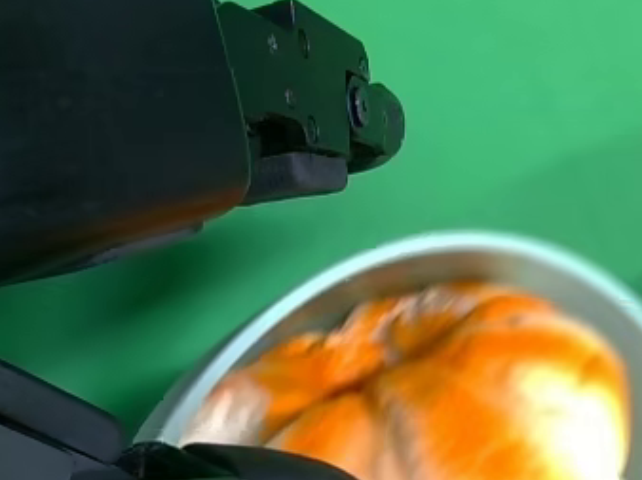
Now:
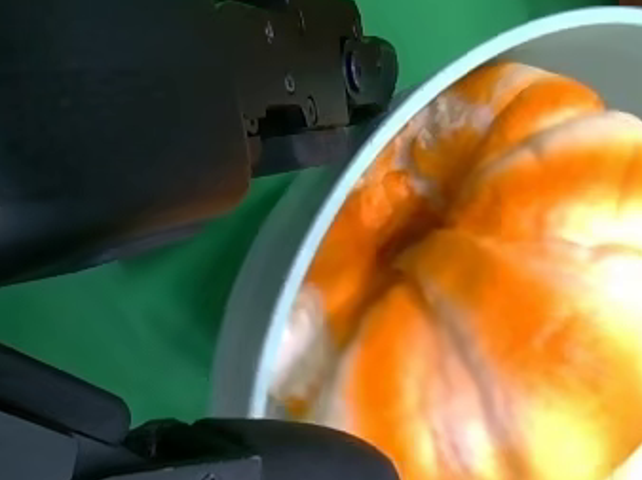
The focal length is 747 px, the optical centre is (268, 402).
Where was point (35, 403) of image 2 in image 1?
on the gripper
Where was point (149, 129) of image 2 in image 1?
on the gripper
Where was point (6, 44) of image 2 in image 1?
on the gripper
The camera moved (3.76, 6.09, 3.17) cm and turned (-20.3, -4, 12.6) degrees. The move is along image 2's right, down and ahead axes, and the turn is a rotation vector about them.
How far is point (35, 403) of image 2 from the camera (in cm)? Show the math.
In image 1: it moves with the camera, so can't triangulate
Depth by eye ≈ 11.3 cm
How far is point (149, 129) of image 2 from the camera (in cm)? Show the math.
In image 1: it moves with the camera, so can't triangulate
Depth by eye ≈ 8.9 cm
